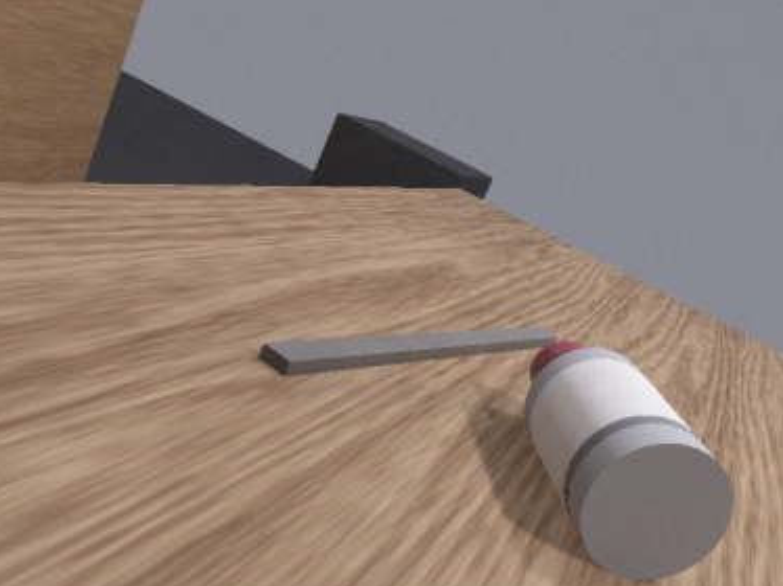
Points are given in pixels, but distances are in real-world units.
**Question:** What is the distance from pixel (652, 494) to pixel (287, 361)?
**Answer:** ~13.8 cm.

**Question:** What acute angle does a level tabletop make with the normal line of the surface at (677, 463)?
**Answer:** ~0°.

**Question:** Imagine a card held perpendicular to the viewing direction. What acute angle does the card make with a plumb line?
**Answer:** ~14°.

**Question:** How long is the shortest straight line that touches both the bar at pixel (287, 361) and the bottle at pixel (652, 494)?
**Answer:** ~4.8 cm.

